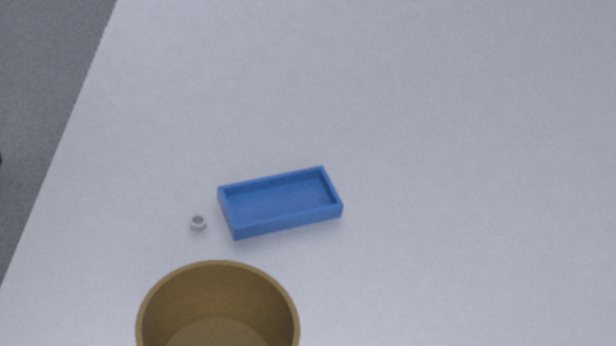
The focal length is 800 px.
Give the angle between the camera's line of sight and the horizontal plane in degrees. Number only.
46
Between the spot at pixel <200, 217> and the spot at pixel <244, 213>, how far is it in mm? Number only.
35
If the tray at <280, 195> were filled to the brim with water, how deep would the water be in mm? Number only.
11
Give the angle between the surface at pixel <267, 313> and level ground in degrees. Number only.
78
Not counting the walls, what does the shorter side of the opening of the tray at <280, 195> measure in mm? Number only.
38
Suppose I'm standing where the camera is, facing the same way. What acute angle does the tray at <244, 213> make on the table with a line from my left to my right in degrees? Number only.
21
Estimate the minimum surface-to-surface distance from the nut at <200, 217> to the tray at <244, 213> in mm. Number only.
15
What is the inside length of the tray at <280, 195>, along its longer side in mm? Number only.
82
